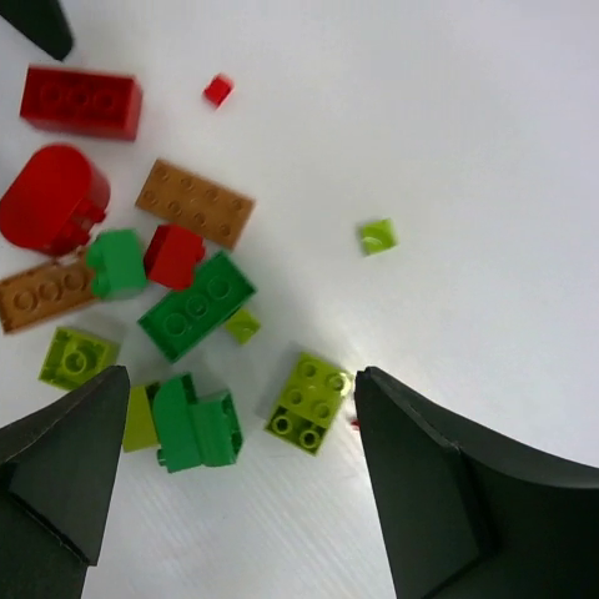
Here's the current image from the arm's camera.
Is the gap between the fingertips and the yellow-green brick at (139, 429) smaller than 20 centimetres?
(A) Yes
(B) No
(A) Yes
